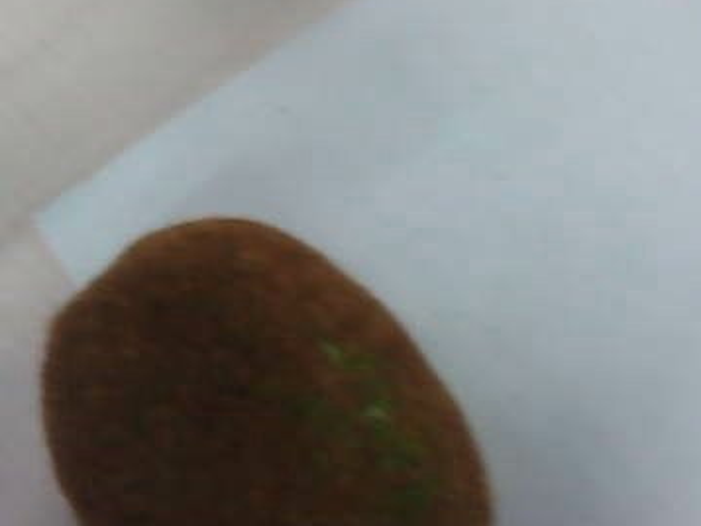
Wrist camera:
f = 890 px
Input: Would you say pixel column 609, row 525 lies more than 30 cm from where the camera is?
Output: No
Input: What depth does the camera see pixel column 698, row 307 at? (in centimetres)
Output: 16.7 cm
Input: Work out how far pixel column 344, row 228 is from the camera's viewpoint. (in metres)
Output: 0.174 m
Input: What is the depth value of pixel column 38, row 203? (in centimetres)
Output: 17.9 cm
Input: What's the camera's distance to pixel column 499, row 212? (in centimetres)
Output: 17.4 cm
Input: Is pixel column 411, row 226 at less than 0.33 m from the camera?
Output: Yes
